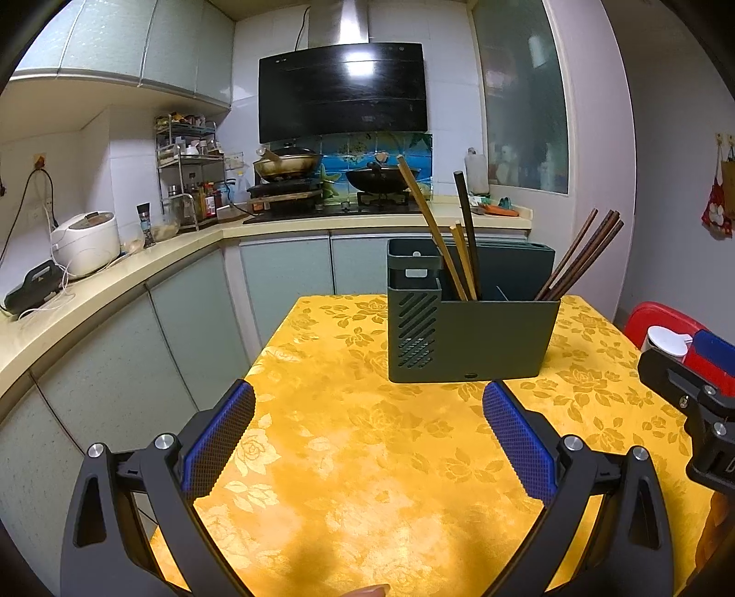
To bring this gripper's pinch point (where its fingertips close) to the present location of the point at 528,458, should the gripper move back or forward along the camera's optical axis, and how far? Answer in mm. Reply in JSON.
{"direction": "back", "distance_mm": 63}

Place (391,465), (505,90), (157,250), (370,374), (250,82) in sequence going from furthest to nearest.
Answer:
1. (250,82)
2. (505,90)
3. (157,250)
4. (370,374)
5. (391,465)

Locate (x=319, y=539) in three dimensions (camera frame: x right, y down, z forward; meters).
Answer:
(-0.037, 0.185, 0.164)

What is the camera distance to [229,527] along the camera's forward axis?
0.536 feet

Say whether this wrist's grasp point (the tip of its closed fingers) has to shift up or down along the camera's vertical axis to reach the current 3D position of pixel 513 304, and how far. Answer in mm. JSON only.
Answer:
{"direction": "up", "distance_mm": 36}

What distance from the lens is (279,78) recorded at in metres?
1.035

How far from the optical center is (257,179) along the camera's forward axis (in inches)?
52.53

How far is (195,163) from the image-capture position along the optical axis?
1.117 meters

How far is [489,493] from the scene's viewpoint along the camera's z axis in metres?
0.191

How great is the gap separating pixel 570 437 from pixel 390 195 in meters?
1.211

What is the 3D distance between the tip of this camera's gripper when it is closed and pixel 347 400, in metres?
0.204

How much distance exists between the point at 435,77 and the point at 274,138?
0.912 metres

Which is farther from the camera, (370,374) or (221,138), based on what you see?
(221,138)

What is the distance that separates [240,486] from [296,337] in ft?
0.891

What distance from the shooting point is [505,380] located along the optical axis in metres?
0.327

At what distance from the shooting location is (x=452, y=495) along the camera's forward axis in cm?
19.7

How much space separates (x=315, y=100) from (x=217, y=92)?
0.563m

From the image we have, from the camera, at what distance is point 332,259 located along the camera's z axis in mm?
1011

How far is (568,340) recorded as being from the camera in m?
0.387

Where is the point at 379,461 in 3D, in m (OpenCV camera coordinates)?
(0.012, 0.148, 0.239)

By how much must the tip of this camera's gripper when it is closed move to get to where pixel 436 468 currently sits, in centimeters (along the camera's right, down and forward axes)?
(6.5, 11.7, 9.5)

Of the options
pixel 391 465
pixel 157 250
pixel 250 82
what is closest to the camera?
pixel 391 465

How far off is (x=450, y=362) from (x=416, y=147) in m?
1.334

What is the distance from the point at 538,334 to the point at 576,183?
63.1 cm

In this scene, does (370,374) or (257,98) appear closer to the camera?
(370,374)

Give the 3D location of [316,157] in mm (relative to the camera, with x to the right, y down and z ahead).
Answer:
(-220, -644, 1106)
